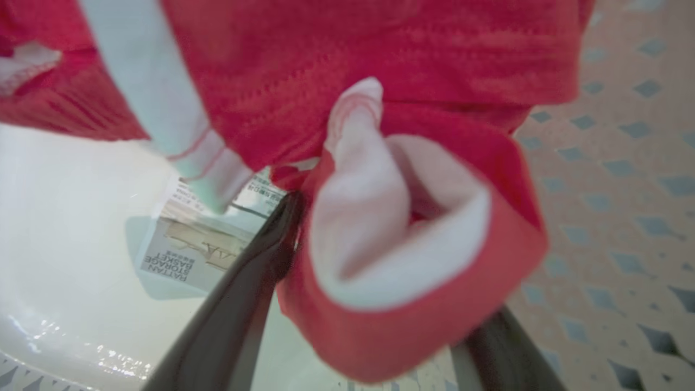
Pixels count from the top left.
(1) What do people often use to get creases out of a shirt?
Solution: An iron or a steamer.
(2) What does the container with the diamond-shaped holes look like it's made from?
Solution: It looks like it's made of plastic.
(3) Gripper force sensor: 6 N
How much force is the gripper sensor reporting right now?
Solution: The gripper force sensor reads 6 N.
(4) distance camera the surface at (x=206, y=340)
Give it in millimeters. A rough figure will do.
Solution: roughly 55 mm
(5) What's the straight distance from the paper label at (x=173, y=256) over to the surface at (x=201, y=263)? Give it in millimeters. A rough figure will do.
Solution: roughly 13 mm
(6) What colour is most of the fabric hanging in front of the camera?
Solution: Most of the fabric is red.
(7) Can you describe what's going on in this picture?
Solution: Dark gripper fingers are close to a bunched-up piece of cloth with pale trim. Behind it is a light-coloured container with a pattern of diamond-shaped holes in its side, and a printed label lies on its smooth bottom.
